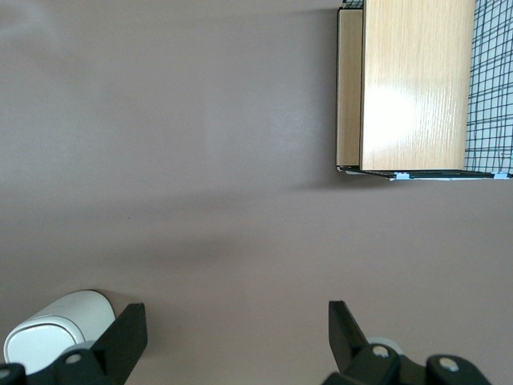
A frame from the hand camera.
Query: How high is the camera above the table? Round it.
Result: about 61 cm
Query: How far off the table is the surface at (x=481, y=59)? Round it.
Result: about 17 cm
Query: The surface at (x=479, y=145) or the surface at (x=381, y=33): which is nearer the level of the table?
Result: the surface at (x=381, y=33)
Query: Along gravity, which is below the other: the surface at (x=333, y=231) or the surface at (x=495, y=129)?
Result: the surface at (x=333, y=231)
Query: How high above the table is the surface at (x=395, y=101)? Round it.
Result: about 15 cm
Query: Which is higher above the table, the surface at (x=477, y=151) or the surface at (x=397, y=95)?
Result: the surface at (x=477, y=151)
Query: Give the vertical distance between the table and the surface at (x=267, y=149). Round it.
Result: about 0 cm
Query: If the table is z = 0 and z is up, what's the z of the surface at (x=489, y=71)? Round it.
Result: about 18 cm
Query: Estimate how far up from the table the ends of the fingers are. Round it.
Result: about 46 cm
